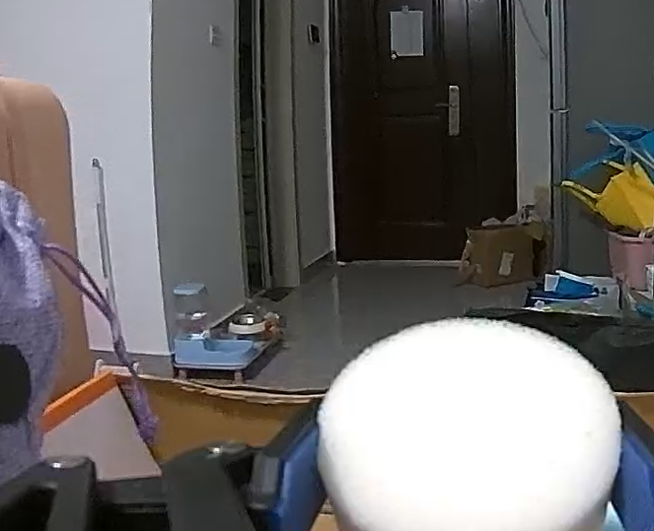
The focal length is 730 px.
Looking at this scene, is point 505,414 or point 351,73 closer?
point 505,414

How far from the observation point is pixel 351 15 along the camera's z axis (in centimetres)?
456.6

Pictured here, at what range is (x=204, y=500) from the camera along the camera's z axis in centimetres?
8.7

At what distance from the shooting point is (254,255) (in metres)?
3.743

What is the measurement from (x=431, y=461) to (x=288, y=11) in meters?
4.059

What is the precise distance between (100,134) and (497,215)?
272.8cm

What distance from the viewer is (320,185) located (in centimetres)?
461.4

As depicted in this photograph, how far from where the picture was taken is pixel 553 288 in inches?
103.20

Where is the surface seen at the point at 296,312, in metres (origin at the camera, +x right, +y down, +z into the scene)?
(-0.156, 0.236, 3.693)

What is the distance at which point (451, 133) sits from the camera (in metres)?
4.535

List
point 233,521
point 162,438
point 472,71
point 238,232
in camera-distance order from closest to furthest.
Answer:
point 233,521
point 162,438
point 238,232
point 472,71

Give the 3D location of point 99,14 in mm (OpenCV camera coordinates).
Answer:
(-902, -935, 2608)

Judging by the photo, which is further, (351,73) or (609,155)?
(351,73)

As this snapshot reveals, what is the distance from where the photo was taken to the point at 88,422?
35.0 cm

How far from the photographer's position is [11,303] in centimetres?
18.4

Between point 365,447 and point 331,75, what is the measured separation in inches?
185.75

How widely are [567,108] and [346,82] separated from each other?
2.234 meters

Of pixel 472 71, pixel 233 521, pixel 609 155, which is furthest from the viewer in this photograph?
pixel 472 71

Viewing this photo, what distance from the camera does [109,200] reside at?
8.992ft

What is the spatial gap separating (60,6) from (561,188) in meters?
2.076

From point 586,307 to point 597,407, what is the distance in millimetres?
2466

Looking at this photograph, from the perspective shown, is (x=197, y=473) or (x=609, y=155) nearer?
(x=197, y=473)

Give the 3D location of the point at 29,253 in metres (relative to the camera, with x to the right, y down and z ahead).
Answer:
(-0.091, -0.003, 0.211)
